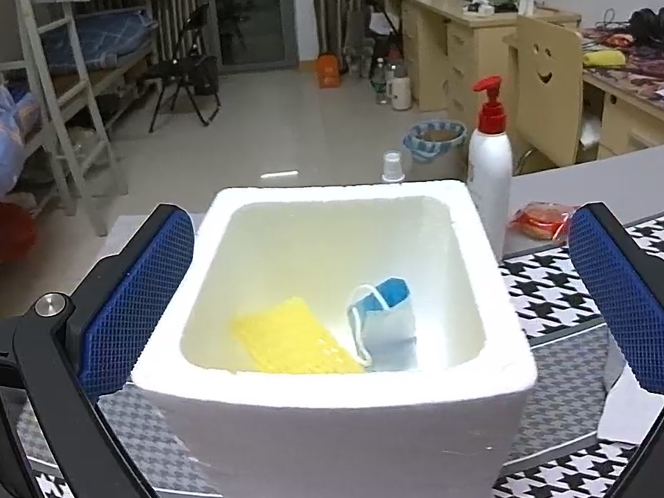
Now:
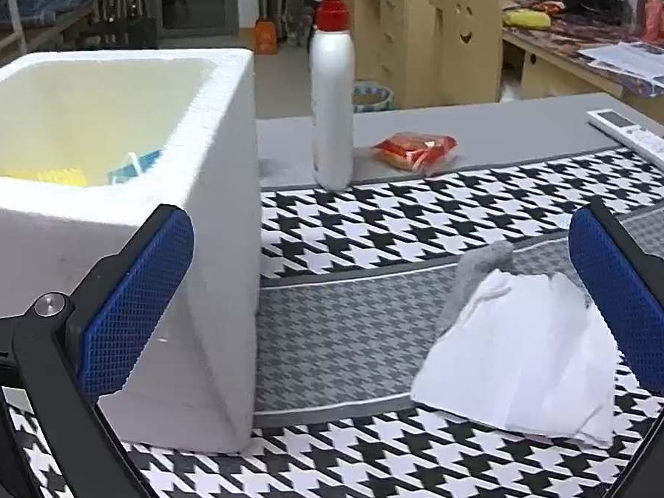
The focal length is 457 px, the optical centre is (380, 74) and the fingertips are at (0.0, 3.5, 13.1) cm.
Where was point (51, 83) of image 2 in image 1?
[262, 225]
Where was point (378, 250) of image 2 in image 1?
[542, 319]
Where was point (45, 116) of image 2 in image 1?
[260, 255]
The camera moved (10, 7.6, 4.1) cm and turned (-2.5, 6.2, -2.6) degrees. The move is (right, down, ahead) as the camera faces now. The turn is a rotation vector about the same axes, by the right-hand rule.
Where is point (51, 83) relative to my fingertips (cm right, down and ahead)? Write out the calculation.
In image 1: (262, 225)
Lens distortion: too large to triangulate
Depth by eye ≈ 24.4 cm
Right of the camera ≈ -21.7 cm
Down from the camera ≈ 0.6 cm
Offset = (right, down, depth) − fingertips = (-21.7, 0.6, 24.4) − (0.0, 3.5, 13.1) = (-21.7, -2.9, 11.3) cm
Would the fingertips close on that exact spot? no
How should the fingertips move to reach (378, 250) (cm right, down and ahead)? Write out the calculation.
In image 1: (542, 319)
Lens distortion: too large to triangulate
Depth by eye ≈ 34.0 cm
Right of the camera ≈ -0.1 cm
Down from the camera ≈ 13.8 cm
Offset = (right, down, depth) − fingertips = (-0.1, 13.8, 34.0) − (0.0, 3.5, 13.1) = (-0.1, 10.3, 20.9) cm
Would the fingertips close on that exact spot? no
